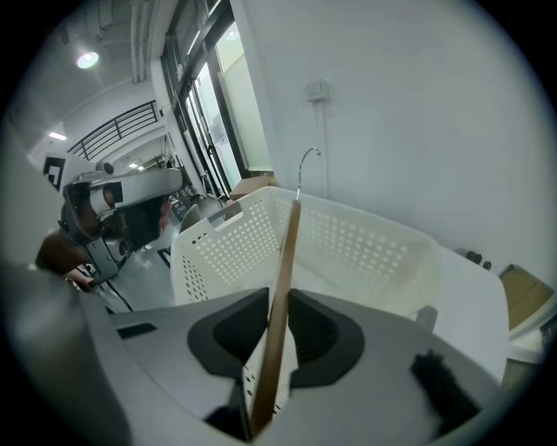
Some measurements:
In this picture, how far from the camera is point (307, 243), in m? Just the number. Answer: 0.308
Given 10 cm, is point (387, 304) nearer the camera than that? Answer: no
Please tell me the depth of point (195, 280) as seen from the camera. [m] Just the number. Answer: 0.209
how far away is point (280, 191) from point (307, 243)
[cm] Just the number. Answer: 13.9
